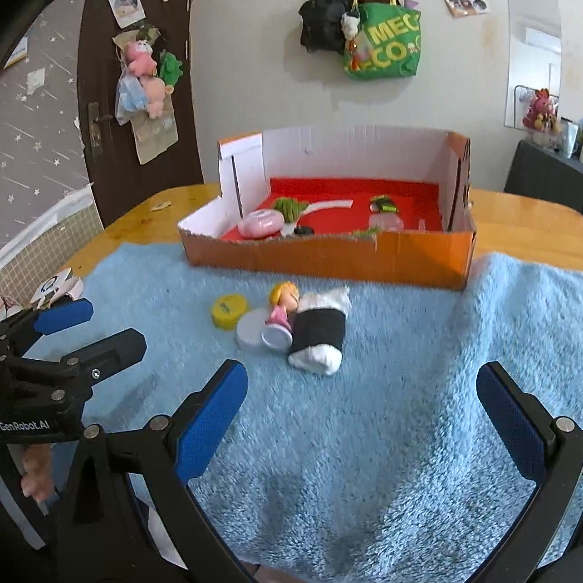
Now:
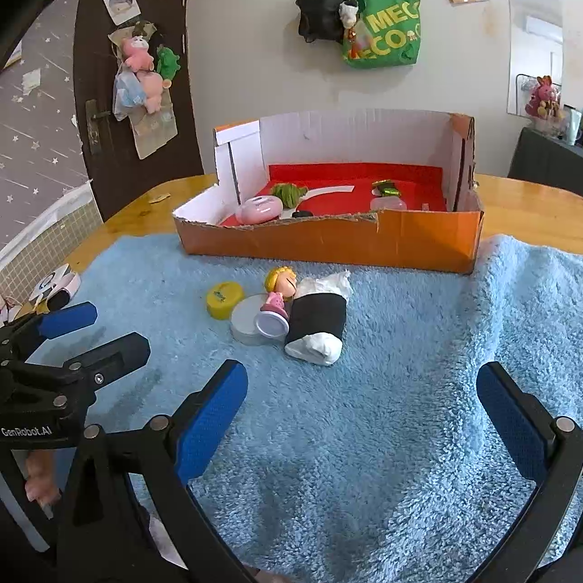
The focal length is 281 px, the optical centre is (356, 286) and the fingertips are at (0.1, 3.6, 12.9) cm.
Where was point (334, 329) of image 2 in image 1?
[334, 341]
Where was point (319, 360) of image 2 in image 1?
[320, 370]
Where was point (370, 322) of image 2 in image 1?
[367, 335]
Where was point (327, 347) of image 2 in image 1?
[328, 359]
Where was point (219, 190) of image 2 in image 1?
[222, 202]
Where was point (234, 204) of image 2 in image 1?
[236, 217]
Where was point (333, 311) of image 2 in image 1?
[333, 325]
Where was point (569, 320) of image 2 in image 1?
[556, 334]
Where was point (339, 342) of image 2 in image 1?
[339, 353]
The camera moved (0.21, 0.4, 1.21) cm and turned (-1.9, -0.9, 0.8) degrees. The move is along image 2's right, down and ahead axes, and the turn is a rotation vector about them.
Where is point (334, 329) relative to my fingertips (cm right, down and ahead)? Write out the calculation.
In image 1: (334, 341)
Lens distortion: small
Without the rotation = (334, 341) rotated by (1.9, 0.9, -0.8) degrees = (339, 332)
Parallax in x = 339 − 334 = 5 px, too small to triangulate
Depth ≈ 14.6 cm
Right of the camera = (x − centre x) × depth / focal length = (334 − 356) × 14.6 / 281 = -1.1 cm
Down from the camera = (y − centre y) × depth / focal length = (329 − 286) × 14.6 / 281 = 2.2 cm
Offset = (right, down, depth) − fingertips = (-1.1, 2.2, 14.6) − (0.1, 3.6, 12.9) = (-1.2, -1.4, 1.7) cm
Between the fingers? no
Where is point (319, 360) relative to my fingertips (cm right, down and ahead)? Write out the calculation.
In image 1: (320, 370)
Lens distortion: small
Without the rotation = (320, 370) rotated by (1.9, 0.9, -0.8) degrees = (326, 360)
Parallax in x = 326 − 319 = 7 px, too small to triangulate
Depth ≈ 14.3 cm
Right of the camera = (x − centre x) × depth / focal length = (319 − 356) × 14.3 / 281 = -1.9 cm
Down from the camera = (y − centre y) × depth / focal length = (360 − 286) × 14.3 / 281 = 3.8 cm
Offset = (right, down, depth) − fingertips = (-1.9, 3.8, 14.3) − (0.1, 3.6, 12.9) = (-2.0, 0.2, 1.4) cm
Between the fingers? maybe
